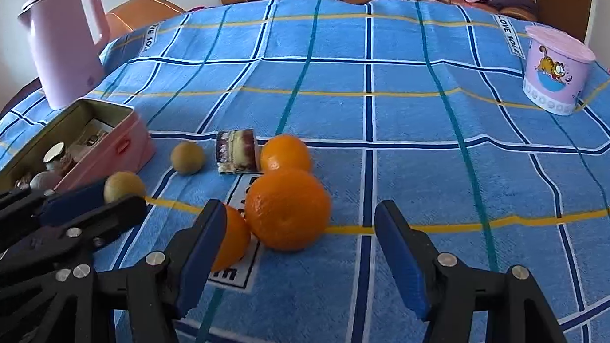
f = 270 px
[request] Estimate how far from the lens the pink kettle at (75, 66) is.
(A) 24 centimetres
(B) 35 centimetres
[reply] B
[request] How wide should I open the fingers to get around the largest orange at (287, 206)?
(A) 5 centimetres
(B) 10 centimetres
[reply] A
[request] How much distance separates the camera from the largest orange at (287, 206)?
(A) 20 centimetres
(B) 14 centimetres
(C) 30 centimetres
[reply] B
